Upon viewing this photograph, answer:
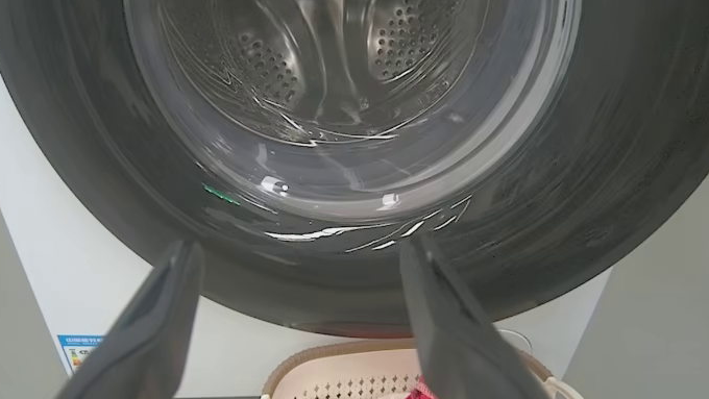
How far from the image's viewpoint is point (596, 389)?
66.6cm

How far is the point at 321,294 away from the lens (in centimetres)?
44.8

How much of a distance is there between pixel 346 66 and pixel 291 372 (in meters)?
0.297

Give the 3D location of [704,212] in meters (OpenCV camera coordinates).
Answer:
(0.640, 0.022, 1.003)

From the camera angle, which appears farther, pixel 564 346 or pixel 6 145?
pixel 564 346

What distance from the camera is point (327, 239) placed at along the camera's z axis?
440 millimetres

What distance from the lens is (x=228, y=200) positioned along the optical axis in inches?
16.53

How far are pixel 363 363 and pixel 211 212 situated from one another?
0.773 ft

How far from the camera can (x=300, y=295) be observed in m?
0.446

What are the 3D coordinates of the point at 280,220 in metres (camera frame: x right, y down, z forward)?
(-0.063, 0.018, 0.434)

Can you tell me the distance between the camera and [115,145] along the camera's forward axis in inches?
14.63

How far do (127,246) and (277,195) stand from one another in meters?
0.136

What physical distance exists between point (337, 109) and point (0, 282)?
2.091ft

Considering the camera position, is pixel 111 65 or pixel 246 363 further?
pixel 246 363

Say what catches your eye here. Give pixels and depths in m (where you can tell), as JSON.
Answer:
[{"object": "door", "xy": [51, 15], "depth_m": 0.317}, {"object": "basket", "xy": [333, 380], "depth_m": 0.536}, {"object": "steel drum", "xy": [322, 36]}]

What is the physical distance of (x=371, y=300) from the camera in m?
0.448

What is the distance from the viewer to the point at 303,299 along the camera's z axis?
445 millimetres

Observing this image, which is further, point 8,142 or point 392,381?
point 392,381
